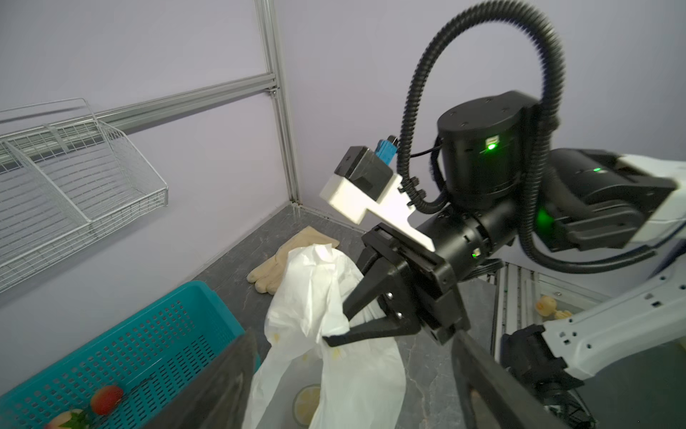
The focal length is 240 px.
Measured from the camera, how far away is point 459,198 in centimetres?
20.6

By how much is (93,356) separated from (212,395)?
55.4cm

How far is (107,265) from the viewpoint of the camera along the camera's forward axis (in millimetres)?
504

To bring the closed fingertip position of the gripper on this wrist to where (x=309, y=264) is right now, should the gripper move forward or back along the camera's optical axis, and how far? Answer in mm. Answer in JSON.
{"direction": "forward", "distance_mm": 50}

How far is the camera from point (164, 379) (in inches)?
18.11

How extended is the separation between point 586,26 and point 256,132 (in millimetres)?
767

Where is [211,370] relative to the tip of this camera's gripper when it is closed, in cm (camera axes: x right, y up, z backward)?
(-4.0, 0.6, 2.2)

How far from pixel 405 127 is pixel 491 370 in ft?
0.476

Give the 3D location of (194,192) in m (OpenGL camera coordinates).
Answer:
(-0.397, 0.045, -0.628)

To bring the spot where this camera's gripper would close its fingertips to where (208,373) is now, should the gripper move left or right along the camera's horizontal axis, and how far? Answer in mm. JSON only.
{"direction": "left", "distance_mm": 40}

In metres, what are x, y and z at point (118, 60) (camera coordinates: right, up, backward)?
(-0.416, 0.255, -0.438)

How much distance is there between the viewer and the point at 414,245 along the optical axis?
0.188m

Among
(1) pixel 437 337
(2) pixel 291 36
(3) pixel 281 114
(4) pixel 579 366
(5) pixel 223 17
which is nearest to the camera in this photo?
(1) pixel 437 337

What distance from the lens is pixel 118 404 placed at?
43.0 centimetres

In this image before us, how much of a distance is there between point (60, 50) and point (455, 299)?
639 millimetres

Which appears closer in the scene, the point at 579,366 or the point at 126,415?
the point at 579,366

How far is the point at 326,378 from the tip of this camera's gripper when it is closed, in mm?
131

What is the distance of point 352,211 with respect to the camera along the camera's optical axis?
0.166m

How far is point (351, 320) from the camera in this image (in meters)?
0.201

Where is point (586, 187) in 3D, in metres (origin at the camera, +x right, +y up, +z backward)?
(0.169, 0.015, -0.171)

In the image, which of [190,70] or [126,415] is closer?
[126,415]

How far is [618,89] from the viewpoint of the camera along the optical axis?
421 mm

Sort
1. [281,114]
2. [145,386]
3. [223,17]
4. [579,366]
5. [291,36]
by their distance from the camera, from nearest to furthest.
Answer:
[579,366] → [145,386] → [223,17] → [291,36] → [281,114]

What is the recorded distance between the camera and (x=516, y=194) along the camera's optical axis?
0.647 ft

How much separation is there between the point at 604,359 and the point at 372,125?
0.602 meters

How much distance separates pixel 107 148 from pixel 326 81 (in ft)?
1.661

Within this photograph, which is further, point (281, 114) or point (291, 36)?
point (281, 114)
